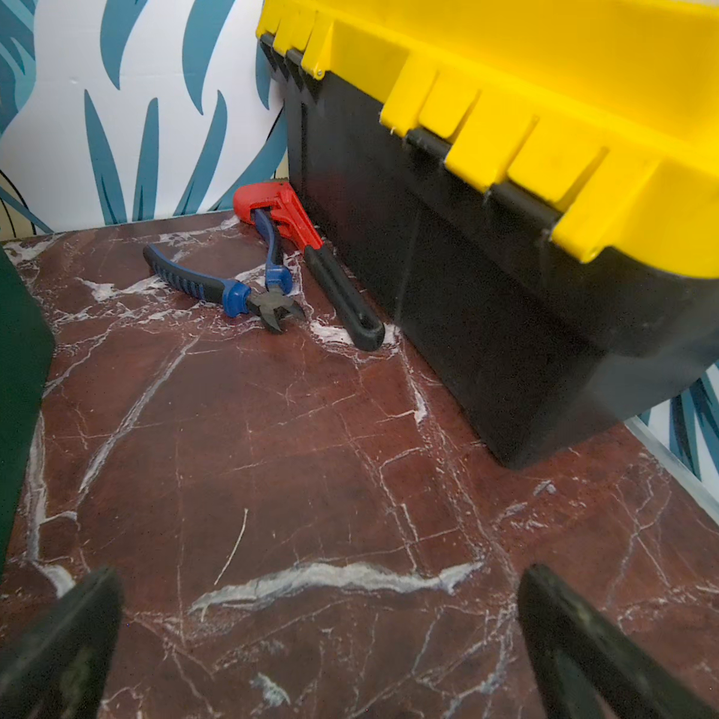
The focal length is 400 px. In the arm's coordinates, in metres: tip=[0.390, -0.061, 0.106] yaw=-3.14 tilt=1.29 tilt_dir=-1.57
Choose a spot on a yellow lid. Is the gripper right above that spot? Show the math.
Yellow lid: at (705, 128)
Going straight down, the gripper lands at: (318, 678)
Error right in the image ≈ 0.096 m
Error up in the image ≈ 0.077 m
Image right, in the arm's axes = (cos(yaw), sin(yaw)) = (cos(-3.14), sin(-3.14)) = (-1.000, -0.002)
Image up, in the arm's axes = (-sin(yaw), cos(yaw)) = (0.002, -1.000)
Move = error right × image right + error up × image up = 0.096 × (-1.000, -0.002) + 0.077 × (0.002, -1.000) = (-0.096, -0.077) m
New position = tip + move = (0.390, -0.061) + (-0.096, -0.077) = (0.294, -0.138) m
Length of the move = √((-0.096)² + (-0.077)²) = 0.123 m
Lined up (within 0.02 m)? 0.123 ≥ 0.02, so no
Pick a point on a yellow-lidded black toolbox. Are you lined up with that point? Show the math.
Yellow-lidded black toolbox: at (577, 178)
Going straight down, the gripper lands at: (318, 678)
Error right in the image ≈ 0.075 m
Error up in the image ≈ 0.087 m
Image right, in the arm's axes = (cos(yaw), sin(yaw)) = (cos(-3.14), sin(-3.14)) = (-1.000, -0.002)
Image up, in the arm's axes = (-sin(yaw), cos(yaw)) = (0.002, -1.000)
Move = error right × image right + error up × image up = 0.075 × (-1.000, -0.002) + 0.087 × (0.002, -1.000) = (-0.075, -0.087) m
New position = tip + move = (0.390, -0.061) + (-0.075, -0.087) = (0.315, -0.148) m
Length of the move = √((-0.075)² + (-0.087)²) = 0.115 m
Lined up (within 0.02 m)? 0.115 ≥ 0.02, so no
